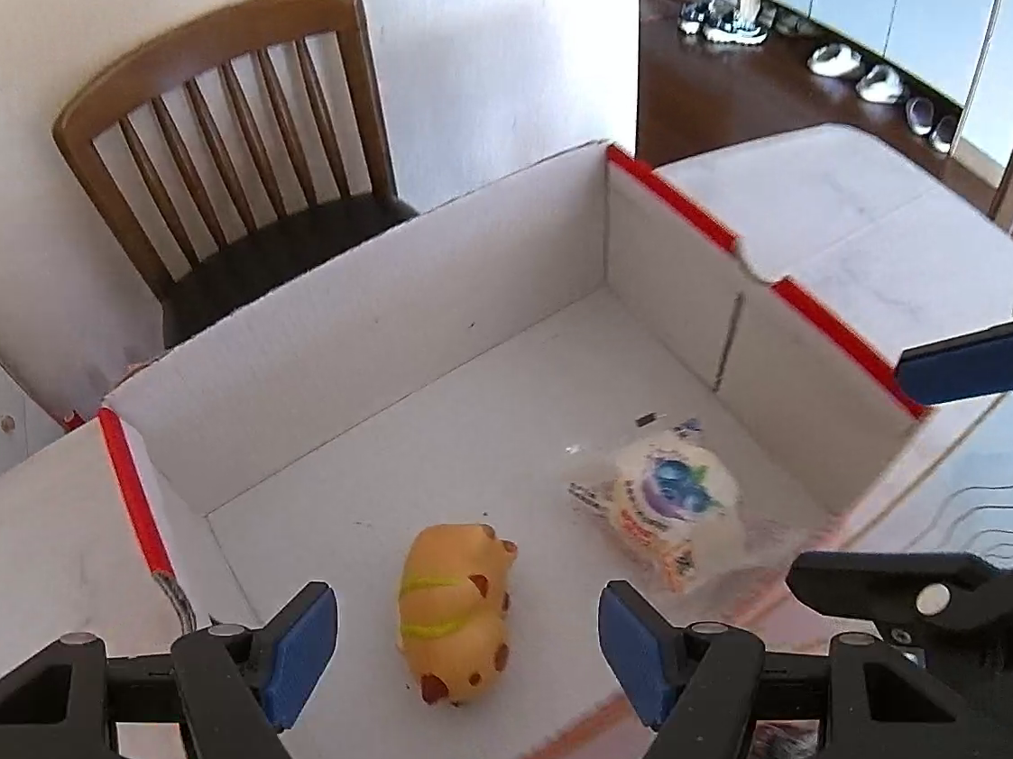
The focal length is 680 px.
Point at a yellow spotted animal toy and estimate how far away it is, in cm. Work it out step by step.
Pixel: (458, 617)
Edges: (445, 703), (461, 524)
Size in the image = sqrt((461 - 445)**2 + (703 - 524)**2) = 180 px
Real size ~ 7.5 cm
Depth = focal length * real size / size in the image = 680 * 7.5 / 180 = 28.3 cm
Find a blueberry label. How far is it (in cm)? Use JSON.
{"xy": [675, 506], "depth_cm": 27.4}
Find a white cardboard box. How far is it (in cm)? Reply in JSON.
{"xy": [384, 339], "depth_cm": 33.4}
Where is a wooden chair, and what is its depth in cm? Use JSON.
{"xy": [205, 50], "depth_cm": 75.4}
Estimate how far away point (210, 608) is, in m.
0.248
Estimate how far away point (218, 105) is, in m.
0.842
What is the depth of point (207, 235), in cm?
96.7
